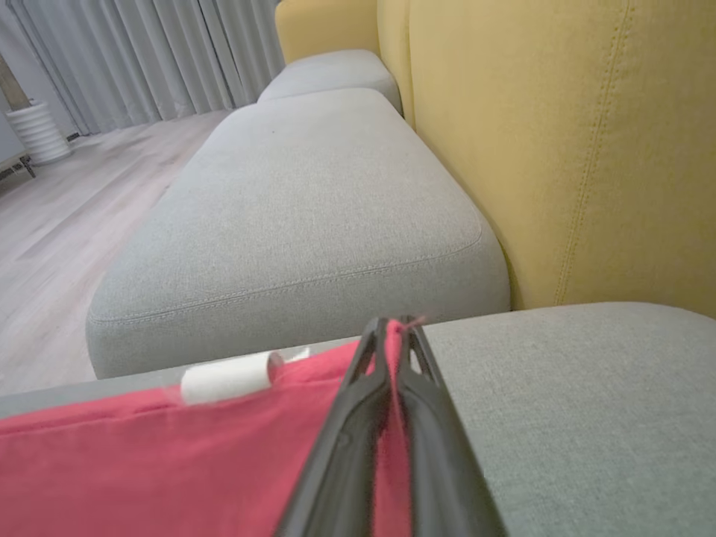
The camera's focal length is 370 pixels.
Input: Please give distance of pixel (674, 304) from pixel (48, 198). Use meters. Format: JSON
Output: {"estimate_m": 2.62}
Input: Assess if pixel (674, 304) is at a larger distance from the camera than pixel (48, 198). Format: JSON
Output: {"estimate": false}
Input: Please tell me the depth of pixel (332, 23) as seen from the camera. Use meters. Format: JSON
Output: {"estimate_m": 2.27}
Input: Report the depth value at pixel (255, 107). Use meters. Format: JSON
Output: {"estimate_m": 1.23}
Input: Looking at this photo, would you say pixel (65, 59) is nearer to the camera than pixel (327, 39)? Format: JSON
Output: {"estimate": false}
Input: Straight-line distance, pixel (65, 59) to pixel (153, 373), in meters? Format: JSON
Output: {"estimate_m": 3.80}
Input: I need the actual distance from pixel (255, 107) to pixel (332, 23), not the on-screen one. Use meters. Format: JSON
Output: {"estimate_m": 1.40}
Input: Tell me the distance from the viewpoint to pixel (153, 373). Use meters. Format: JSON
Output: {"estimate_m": 0.35}
